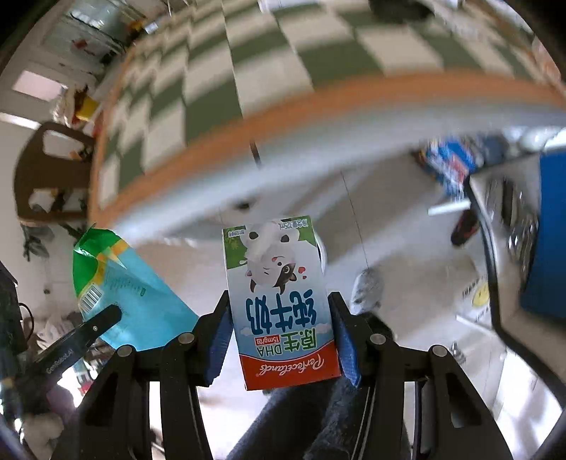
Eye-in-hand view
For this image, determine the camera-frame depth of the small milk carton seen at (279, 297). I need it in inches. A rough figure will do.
approx. 4 inches
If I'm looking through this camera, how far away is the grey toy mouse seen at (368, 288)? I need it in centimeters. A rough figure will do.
approx. 72 centimeters
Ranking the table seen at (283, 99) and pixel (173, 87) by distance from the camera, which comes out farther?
pixel (173, 87)
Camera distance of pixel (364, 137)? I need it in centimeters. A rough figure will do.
approx. 17 centimeters
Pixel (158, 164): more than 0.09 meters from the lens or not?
yes
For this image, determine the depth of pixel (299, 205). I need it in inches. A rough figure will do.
approx. 34 inches
